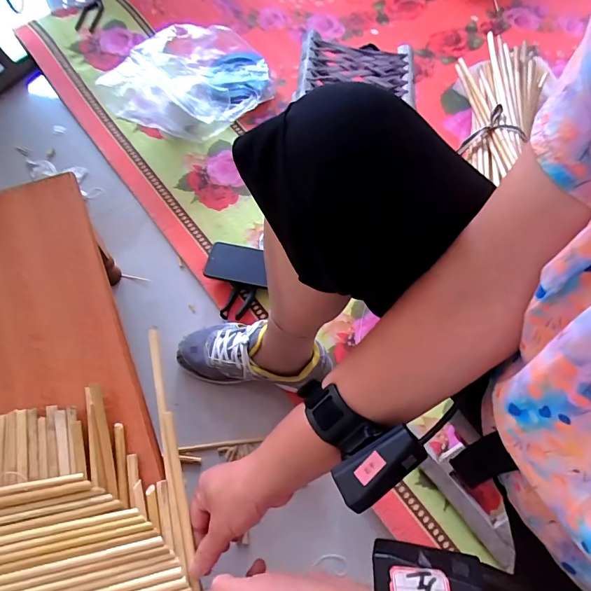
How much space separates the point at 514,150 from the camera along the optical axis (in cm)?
77.1

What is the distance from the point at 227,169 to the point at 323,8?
1.861 ft

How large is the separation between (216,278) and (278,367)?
0.212 meters

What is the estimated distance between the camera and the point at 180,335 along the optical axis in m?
0.666

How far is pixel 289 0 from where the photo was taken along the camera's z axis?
39.19 inches

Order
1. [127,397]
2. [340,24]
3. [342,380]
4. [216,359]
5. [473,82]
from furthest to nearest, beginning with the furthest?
[340,24]
[473,82]
[216,359]
[127,397]
[342,380]

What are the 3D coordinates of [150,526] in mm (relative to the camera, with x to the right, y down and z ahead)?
(-131, 209, 353)

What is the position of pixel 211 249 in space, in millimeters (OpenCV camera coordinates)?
(-159, -86, 737)

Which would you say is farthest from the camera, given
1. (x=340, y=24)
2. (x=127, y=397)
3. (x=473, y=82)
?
(x=340, y=24)

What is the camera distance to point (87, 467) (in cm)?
37.2

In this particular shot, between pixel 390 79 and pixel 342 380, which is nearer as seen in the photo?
pixel 342 380

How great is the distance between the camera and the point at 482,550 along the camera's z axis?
0.563 metres

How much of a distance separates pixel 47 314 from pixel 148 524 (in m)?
0.258

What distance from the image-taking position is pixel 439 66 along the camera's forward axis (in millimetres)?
1003

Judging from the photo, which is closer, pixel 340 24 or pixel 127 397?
pixel 127 397

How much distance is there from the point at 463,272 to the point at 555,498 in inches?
6.11

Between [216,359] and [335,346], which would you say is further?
[335,346]

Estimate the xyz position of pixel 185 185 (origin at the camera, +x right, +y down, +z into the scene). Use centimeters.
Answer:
(-22.0, -22.1, 78.3)

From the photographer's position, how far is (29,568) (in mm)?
330

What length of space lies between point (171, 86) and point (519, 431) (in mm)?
825

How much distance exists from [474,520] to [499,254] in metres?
0.502

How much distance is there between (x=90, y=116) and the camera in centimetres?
83.6

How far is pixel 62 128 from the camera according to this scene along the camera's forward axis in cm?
82.8
